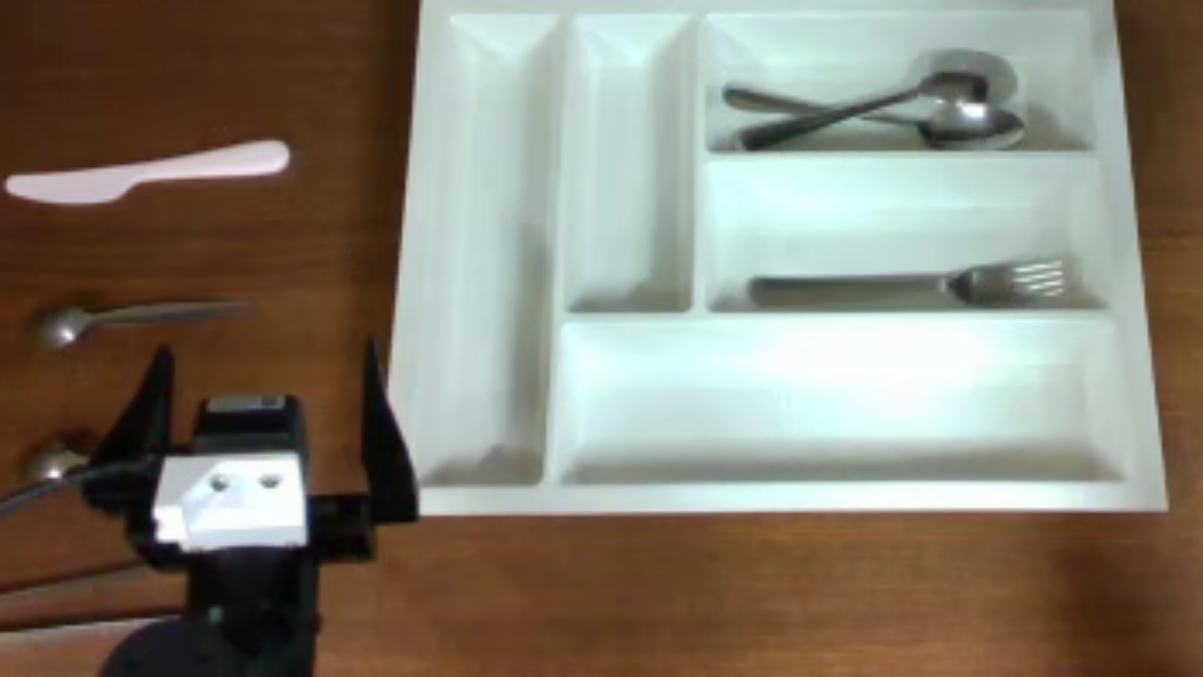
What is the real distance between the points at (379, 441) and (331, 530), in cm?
4.4
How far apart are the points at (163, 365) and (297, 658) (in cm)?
16.1
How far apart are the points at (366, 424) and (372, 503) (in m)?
0.044
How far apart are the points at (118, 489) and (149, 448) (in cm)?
5.7
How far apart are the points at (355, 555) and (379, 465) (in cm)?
5.7
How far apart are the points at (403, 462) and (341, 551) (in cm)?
6.0
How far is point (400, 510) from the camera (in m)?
0.756
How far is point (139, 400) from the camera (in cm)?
72.7
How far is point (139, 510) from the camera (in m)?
0.688
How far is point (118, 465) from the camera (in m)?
0.697
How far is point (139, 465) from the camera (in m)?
0.713
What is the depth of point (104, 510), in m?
0.717
